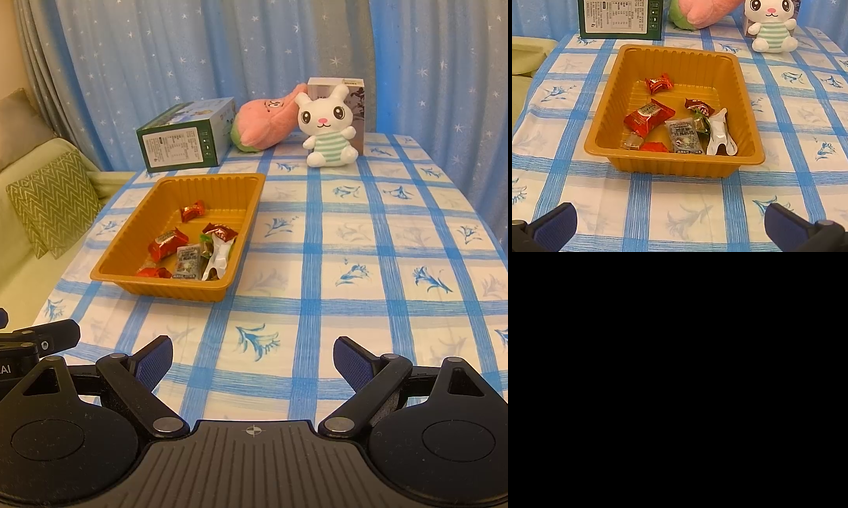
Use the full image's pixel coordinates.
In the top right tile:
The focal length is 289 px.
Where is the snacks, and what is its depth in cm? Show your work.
Location: (679, 127)
Edges: (671, 141), (697, 133)
Size in pixels = √((697 − 671)² + (141 − 133)²) = 27 px
True size ≈ 4.0 cm
Depth = focal length × true size ÷ size in pixels = 289 × 4.0 ÷ 27 = 42.8 cm
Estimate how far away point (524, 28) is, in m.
1.185
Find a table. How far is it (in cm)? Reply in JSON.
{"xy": [825, 139], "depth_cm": 45.5}
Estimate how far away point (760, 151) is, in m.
0.337
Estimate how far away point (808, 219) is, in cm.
33.7
